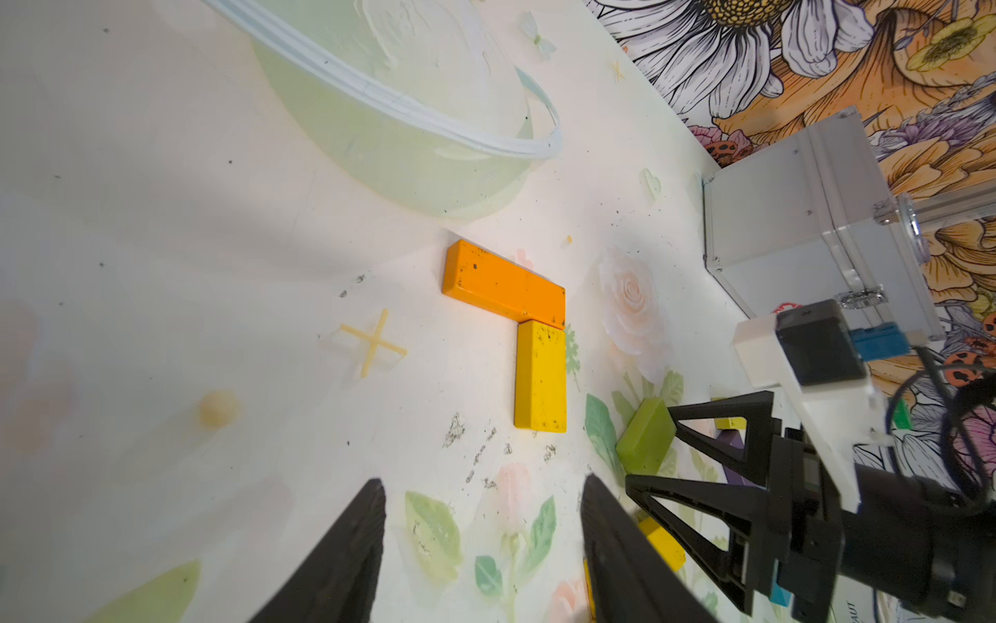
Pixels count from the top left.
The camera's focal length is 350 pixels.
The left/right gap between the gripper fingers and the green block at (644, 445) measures 4.6 in to the right.
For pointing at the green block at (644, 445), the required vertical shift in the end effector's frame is down.
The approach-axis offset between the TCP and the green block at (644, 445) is 4.8 in.
